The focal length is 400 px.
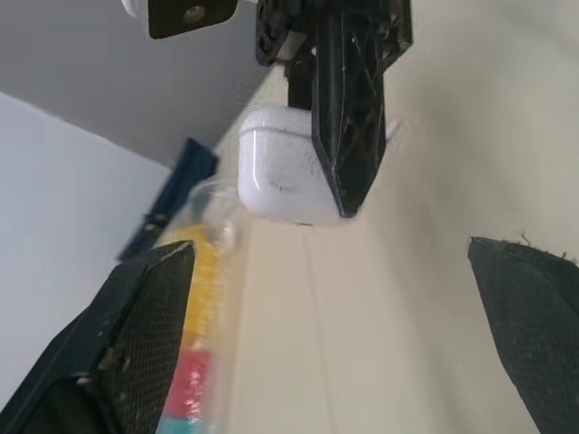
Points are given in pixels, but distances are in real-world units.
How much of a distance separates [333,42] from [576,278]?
0.097 m

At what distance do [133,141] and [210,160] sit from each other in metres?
0.219

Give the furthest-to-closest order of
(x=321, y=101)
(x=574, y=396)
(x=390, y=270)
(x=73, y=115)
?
1. (x=73, y=115)
2. (x=390, y=270)
3. (x=321, y=101)
4. (x=574, y=396)

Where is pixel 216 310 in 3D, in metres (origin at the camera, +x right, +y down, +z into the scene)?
(-0.090, 0.115, 0.482)

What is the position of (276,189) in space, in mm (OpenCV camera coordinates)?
(-4, -9, 132)

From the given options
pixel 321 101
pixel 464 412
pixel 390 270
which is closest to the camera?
pixel 321 101

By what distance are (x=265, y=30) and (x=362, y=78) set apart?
60mm

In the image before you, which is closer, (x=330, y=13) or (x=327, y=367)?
(x=330, y=13)

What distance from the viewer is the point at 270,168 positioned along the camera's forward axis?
131 millimetres

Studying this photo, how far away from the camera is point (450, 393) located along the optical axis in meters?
0.192

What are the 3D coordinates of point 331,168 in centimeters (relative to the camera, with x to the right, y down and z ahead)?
(1.3, -1.5, 12.5)

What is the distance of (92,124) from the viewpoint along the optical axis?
0.850 metres

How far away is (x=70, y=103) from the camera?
2.693ft

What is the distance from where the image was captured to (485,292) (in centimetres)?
9.3

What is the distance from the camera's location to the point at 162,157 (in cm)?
90.9

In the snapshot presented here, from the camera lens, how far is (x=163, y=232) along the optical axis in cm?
66.2

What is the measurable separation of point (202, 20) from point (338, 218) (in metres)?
0.102

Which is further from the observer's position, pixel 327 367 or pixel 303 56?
pixel 327 367

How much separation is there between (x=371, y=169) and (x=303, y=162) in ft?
0.076

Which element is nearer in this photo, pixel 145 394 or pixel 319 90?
pixel 145 394

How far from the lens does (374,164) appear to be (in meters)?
0.128

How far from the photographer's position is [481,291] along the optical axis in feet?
0.314
